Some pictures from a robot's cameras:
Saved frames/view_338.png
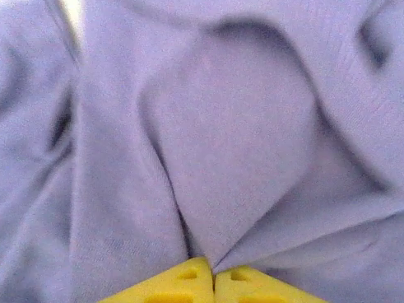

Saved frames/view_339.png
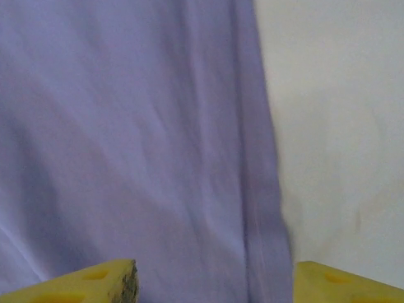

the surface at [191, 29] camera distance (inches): 7
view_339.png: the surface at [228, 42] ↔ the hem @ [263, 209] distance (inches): 4
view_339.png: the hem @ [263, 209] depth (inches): 7
